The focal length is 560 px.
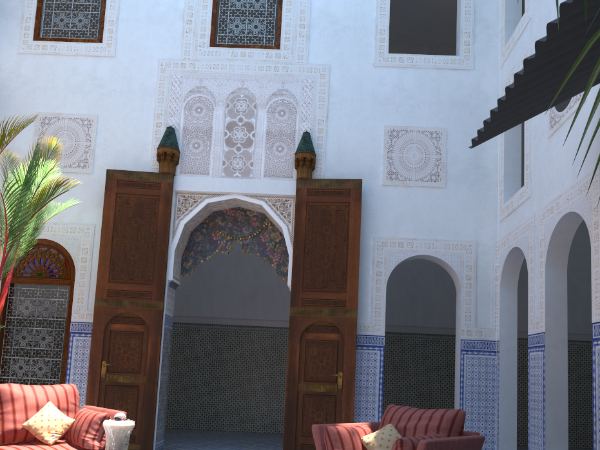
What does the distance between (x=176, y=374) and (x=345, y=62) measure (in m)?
4.16

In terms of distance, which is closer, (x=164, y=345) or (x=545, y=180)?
(x=545, y=180)

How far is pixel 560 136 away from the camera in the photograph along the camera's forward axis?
380 cm

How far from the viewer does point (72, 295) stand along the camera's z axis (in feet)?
16.1

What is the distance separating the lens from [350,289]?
4.73 meters

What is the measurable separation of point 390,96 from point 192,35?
6.24ft

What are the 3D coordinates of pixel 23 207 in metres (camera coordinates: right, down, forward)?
(-1.88, -0.11, 3.93)

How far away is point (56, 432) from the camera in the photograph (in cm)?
339

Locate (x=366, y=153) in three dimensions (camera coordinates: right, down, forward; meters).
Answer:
(0.59, -0.62, 5.17)

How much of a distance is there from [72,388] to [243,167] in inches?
93.8

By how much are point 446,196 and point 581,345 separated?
3.38 m

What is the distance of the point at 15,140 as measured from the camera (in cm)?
530

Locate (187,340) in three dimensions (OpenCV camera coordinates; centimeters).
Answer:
(-142, 145, 704)

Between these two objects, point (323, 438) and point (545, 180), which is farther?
point (545, 180)

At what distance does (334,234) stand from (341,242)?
0.31ft

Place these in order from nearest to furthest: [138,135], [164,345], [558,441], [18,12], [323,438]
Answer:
[323,438], [558,441], [164,345], [138,135], [18,12]

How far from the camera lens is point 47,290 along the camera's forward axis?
7.26 metres

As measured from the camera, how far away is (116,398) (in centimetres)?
458

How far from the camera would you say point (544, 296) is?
377cm

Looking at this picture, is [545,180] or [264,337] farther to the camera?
[264,337]

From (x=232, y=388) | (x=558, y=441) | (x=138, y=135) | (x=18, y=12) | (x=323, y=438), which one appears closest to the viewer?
(x=323, y=438)

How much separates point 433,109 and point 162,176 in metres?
2.49

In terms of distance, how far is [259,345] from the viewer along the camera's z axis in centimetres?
699
